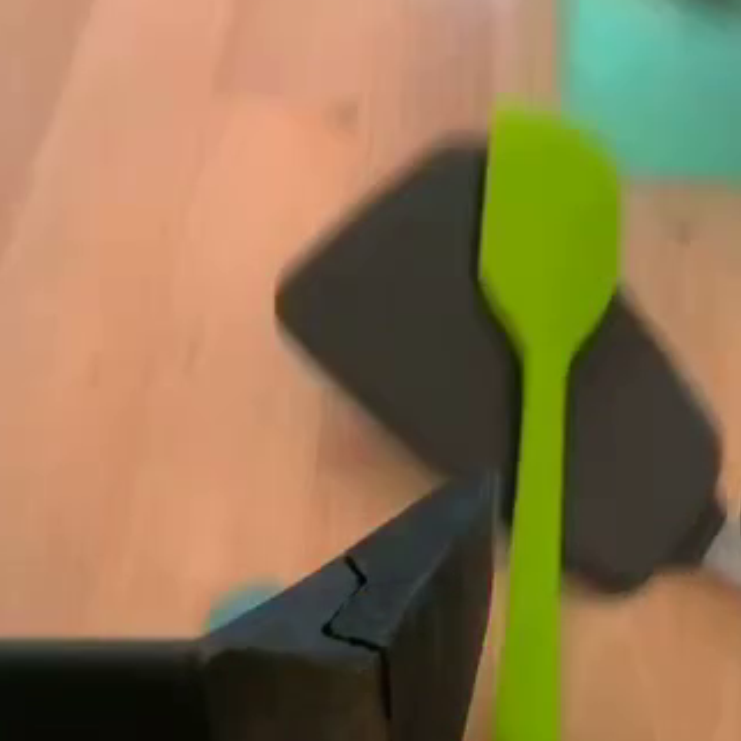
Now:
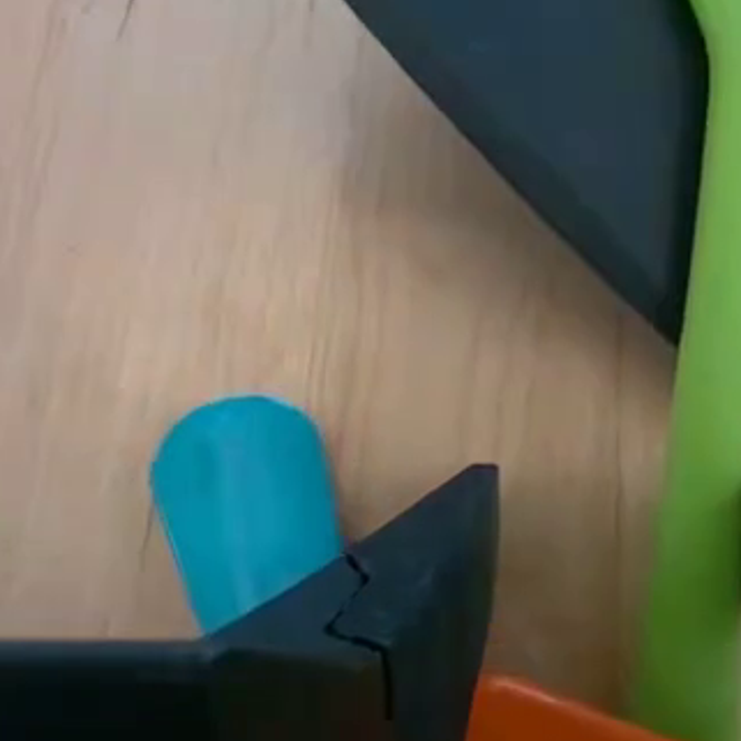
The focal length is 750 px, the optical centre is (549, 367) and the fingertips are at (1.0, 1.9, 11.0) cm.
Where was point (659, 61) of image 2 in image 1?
[491, 369]
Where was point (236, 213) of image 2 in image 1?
[251, 478]
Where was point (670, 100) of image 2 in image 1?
[500, 393]
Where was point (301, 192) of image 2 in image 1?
[289, 463]
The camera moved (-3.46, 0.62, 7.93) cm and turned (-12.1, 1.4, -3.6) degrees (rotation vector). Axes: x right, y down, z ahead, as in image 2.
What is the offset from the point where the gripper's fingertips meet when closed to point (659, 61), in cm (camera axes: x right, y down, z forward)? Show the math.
Same point in image 1: (491, 369)
Lens distortion: small
Corrected for the turn = (491, 369) rotated by (12.1, -1.4, 3.6) degrees = (476, 204)
Shift in x = 476 - 659 = -183 px
Pixels from centre = 476 - 549 = -73 px
Depth = (focal length · move right - pixels from centre · move ahead) / shift = (750 · (-3.46) - (-73) · 7.93) / (-183) = (-2595 - (-578.89)) / (-183) = -2016.11 / (-183) = 11.0 cm
Right of the camera = (x - centre x) · depth / focal length = (659 - 549) · 11.0 / 750 = 1.6 cm
Down from the camera = (y - centre y) · depth / focal length = (61 - 367) · 11.0 / 750 = -4.5 cm
From the fingertips = (right, down, depth) - fingertips = (1.6, -4.5, 11.0) - (1.0, 1.9, 11.0) = (0.6, -6.4, 0.0) cm
Between the fingers? no
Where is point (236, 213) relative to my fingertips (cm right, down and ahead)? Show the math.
Same point in image 1: (251, 478)
Lens distortion: small
Corrected for the turn = (251, 478) rotated by (12.1, -1.4, 3.6) degrees = (230, 300)
Shift in y = 300 - 213 = 87 px
Pixels from centre = 300 - 367 = -67 px
Depth = (focal length · move down - pixels from centre · move ahead) / shift = (750 · 0.62 - (-67) · 7.93) / 87 = (465 - (-531.31)) / 87 = 996.31 / 87 = 11.5 cm
Right of the camera = (x - centre x) · depth / focal length = (236 - 549) · 11.5 / 750 = -4.8 cm
Down from the camera = (y - centre y) · depth / focal length = (213 - 367) · 11.5 / 750 = -2.4 cm
From the fingertips = (right, down, depth) - fingertips = (-4.8, -2.4, 11.5) - (1.0, 1.9, 11.0) = (-5.8, -4.3, 0.5) cm
Between the fingers? no
